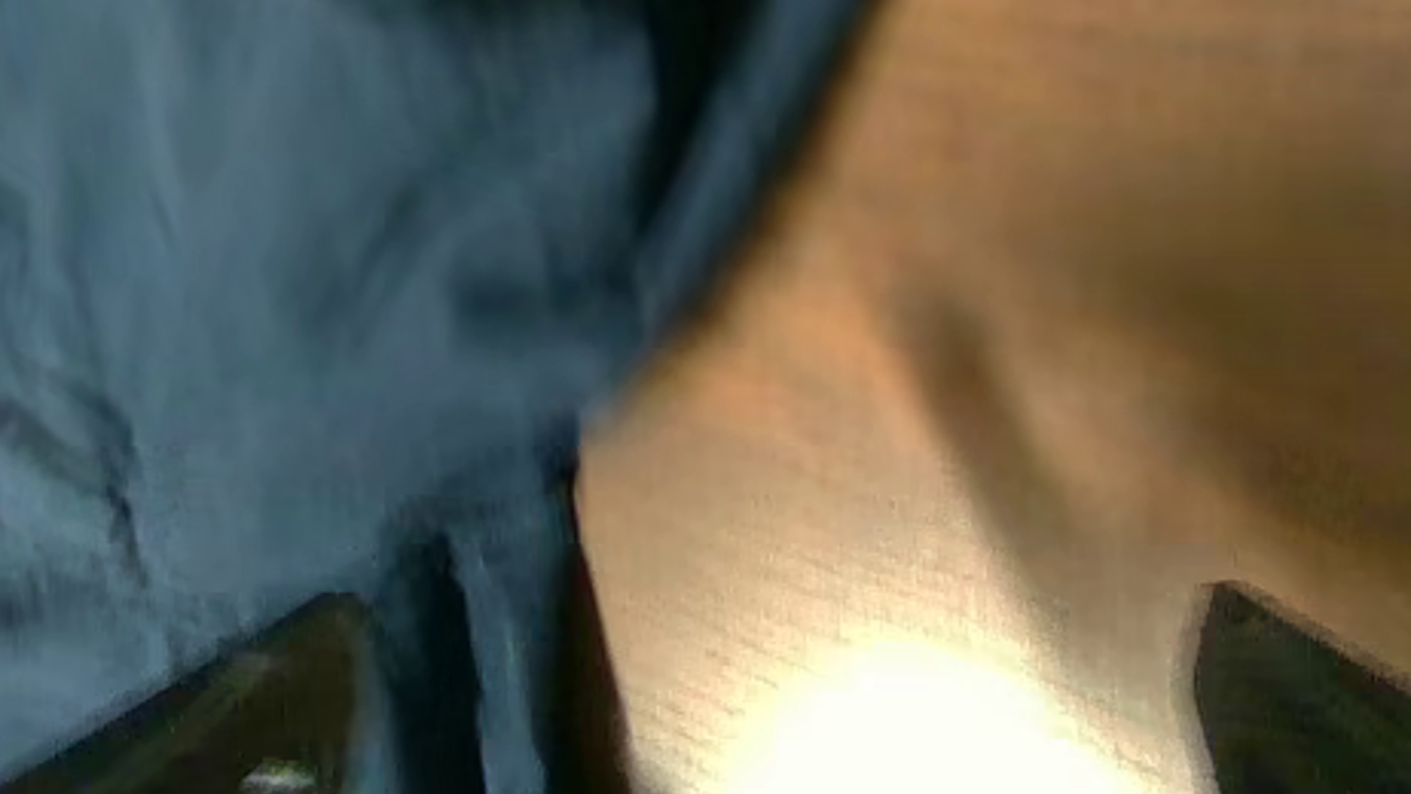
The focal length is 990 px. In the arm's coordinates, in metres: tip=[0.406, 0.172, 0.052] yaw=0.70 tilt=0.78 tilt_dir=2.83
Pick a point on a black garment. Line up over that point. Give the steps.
Black garment: at (474, 142)
Going straight down, the gripper lands at: (961, 616)
Error right in the picture ≈ -0.090 m
Error up in the picture ≈ 0.087 m
Picture right, in the arm's axes = (cos(yaw), sin(yaw)) = (cos(0.70), sin(0.70)) = (0.765, 0.644)
Picture up, in the arm's axes = (-sin(yaw), cos(yaw)) = (-0.644, 0.765)
Move = error right * picture right + error up * picture up = -0.090 * (0.765, 0.644) + 0.087 * (-0.644, 0.765) = (-0.125, 0.009) m
New position = tip + move = (0.406, 0.172) + (-0.125, 0.009) = (0.281, 0.181) m
Distance to move = sqrt((-0.125)^2 + 0.009^2) = 0.125 m
Lined up to begin with (within 0.02 m)? 0.125 >= 0.02, so no
